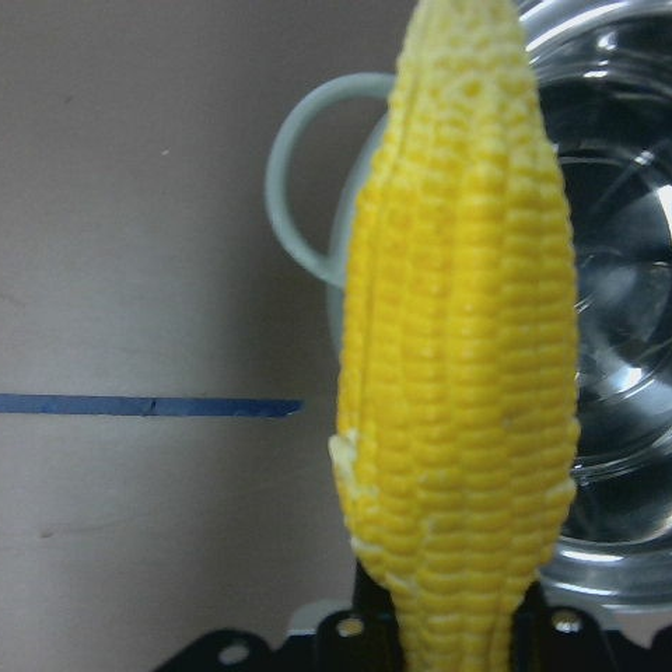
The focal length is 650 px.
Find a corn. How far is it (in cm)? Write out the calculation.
Location: (454, 444)
Edges: (345, 336), (576, 336)
Apparent span = 576 - 345 = 231 px
True span ≈ 4.4 cm
Distance = focal length · true span / apparent span = 650 · 4.4 / 231 = 12.4 cm
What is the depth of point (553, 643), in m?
0.108
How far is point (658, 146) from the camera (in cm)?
31.4
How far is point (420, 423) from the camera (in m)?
0.116
